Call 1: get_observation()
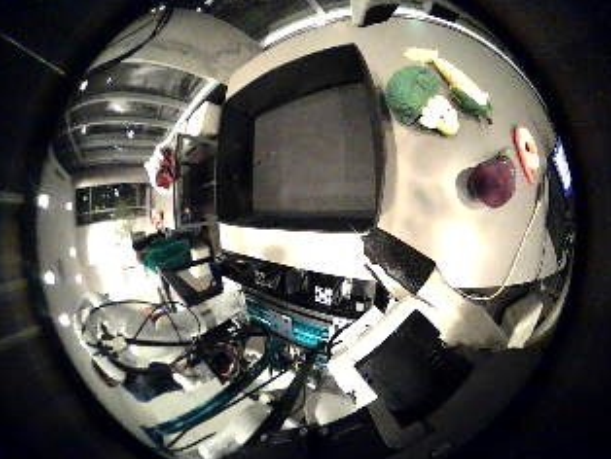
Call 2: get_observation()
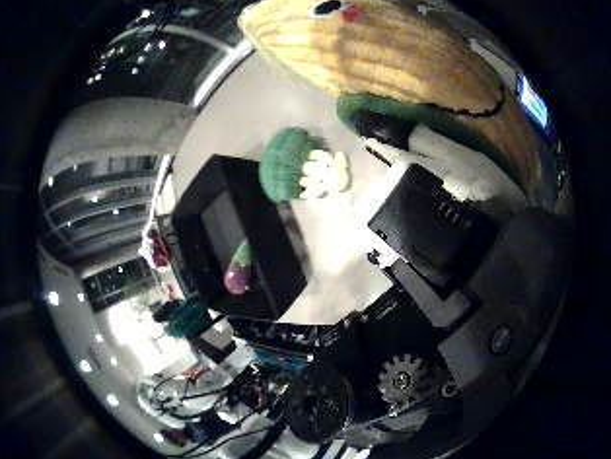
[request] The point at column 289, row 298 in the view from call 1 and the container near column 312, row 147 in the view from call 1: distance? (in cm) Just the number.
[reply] 45.3
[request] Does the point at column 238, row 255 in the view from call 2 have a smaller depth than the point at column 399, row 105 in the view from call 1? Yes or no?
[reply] no
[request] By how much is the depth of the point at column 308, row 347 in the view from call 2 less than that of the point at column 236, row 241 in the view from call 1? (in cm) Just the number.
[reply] 13.8
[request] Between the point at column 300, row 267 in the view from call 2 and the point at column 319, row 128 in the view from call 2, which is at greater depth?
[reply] point at column 300, row 267 in the view from call 2
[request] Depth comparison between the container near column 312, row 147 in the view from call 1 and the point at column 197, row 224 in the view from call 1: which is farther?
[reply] point at column 197, row 224 in the view from call 1
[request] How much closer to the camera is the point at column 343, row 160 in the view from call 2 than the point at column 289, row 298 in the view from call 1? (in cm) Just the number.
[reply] 18.5
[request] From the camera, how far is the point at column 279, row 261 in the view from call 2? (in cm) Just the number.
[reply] 31.4
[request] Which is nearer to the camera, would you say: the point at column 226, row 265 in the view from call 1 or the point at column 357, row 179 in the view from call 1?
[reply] point at column 357, row 179 in the view from call 1
